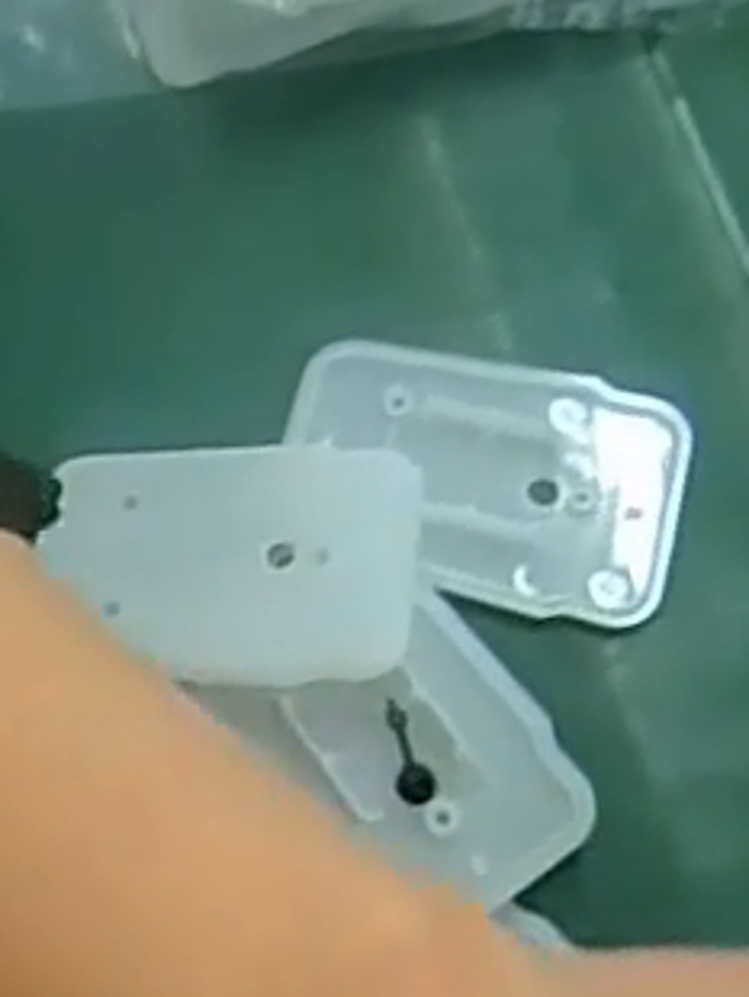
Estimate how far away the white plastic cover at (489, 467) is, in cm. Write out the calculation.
Opposite edges: (284, 434), (682, 508)
True size ~ 7.2 cm
Apparent size = sqrt((682 - 284)**2 + (508 - 434)**2) = 405 px
Focal length ~ 1910 px
Depth = focal length * true size / apparent size = 1910 * 7.2 / 405 = 34.0 cm
